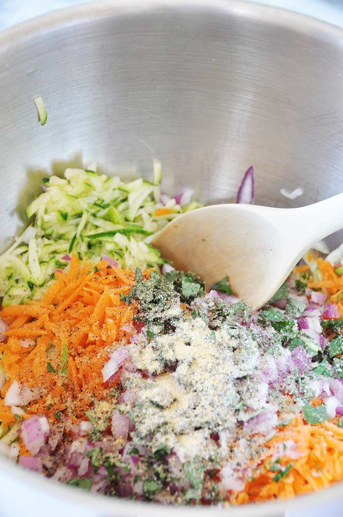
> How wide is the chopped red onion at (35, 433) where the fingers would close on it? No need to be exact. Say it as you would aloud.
One centimetre.
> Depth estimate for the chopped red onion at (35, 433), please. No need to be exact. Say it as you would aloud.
Twenty-five centimetres.
